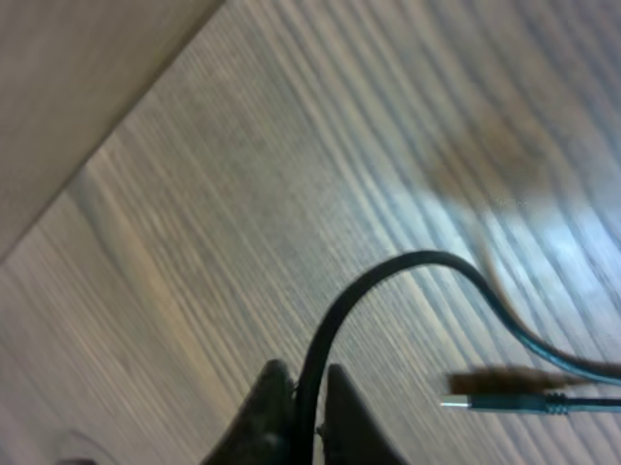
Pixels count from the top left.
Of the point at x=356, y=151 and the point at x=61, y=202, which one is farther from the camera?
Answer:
The point at x=61, y=202.
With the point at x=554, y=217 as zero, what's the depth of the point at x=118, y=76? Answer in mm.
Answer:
Approximately 31 millimeters.
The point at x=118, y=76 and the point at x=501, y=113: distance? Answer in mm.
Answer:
Approximately 152 millimeters.
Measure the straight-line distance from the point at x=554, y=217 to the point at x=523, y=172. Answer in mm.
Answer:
Approximately 20 millimeters.
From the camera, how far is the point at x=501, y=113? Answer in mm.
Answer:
Approximately 140 millimeters.
